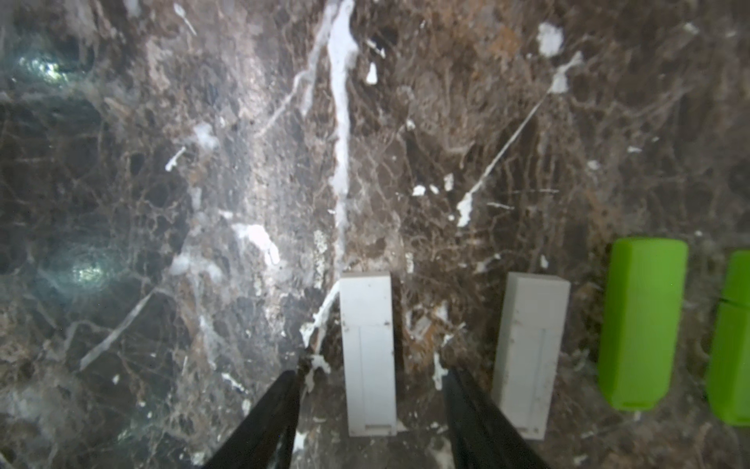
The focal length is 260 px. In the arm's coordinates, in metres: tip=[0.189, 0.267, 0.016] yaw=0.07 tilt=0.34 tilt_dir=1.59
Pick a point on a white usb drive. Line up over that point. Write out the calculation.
White usb drive: at (367, 349)
Going straight down, the gripper lands at: (375, 381)
Offset right in the image: about -0.003 m
Offset up in the image: about 0.012 m
Image right, in the arm's axes = (cos(yaw), sin(yaw)) = (cos(0.07), sin(0.07)) = (0.998, 0.070)
Image up, in the arm's axes = (-sin(yaw), cos(yaw)) = (-0.070, 0.998)
Move = offset right * image right + offset up * image up = -0.003 * (0.998, 0.070) + 0.012 * (-0.070, 0.998) = (-0.004, 0.012) m
Goal = tip + move = (0.189, 0.267) + (-0.004, 0.012) = (0.185, 0.279) m
Distance to move = sqrt((-0.004)^2 + 0.012^2) = 0.013 m
Lined up to begin with (within 0.02 m)? 0.013 < 0.02, so yes
